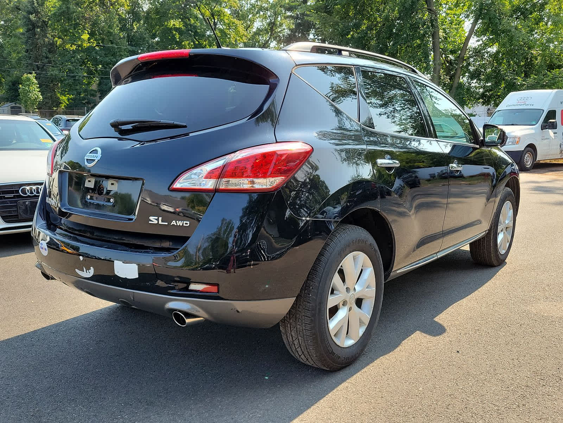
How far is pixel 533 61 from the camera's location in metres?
25.8

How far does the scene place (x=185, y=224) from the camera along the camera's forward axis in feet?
7.55

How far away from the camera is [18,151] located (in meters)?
6.29

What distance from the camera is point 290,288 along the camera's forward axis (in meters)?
2.40

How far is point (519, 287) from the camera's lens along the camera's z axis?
425 centimetres

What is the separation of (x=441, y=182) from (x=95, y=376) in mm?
2542

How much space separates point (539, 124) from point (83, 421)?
52.9ft

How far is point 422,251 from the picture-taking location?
3.52 m

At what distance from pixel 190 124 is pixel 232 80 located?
356 mm

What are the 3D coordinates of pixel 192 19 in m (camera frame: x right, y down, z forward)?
(-7.26, -15.56, 41.28)

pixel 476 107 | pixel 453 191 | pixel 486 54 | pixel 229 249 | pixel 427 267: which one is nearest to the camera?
pixel 229 249

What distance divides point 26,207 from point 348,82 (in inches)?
159

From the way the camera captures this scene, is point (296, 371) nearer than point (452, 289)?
Yes

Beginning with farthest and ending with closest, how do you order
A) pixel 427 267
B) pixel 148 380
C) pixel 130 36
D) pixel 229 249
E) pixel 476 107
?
1. pixel 130 36
2. pixel 476 107
3. pixel 427 267
4. pixel 148 380
5. pixel 229 249

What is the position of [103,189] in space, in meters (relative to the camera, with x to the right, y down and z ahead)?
(-0.89, -0.11, 2.54)

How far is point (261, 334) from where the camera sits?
333 cm

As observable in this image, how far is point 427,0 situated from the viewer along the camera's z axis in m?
25.3

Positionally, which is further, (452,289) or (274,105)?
(452,289)

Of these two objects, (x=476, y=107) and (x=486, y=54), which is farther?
(x=476, y=107)

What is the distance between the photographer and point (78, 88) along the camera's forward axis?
47.8 metres

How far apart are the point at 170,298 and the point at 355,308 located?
3.42 ft

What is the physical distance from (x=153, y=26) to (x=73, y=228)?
47.5 metres

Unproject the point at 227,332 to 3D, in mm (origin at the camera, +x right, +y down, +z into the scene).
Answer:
(-352, 793, 3330)
